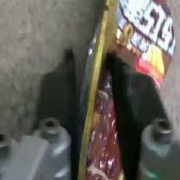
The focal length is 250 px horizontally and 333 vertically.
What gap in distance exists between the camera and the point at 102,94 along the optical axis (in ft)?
0.389

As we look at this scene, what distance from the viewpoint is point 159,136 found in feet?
0.280

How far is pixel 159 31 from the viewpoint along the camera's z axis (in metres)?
0.148

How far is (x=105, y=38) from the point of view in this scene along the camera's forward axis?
0.118m

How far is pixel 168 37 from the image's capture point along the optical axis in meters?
0.153

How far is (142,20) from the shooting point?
14.0cm
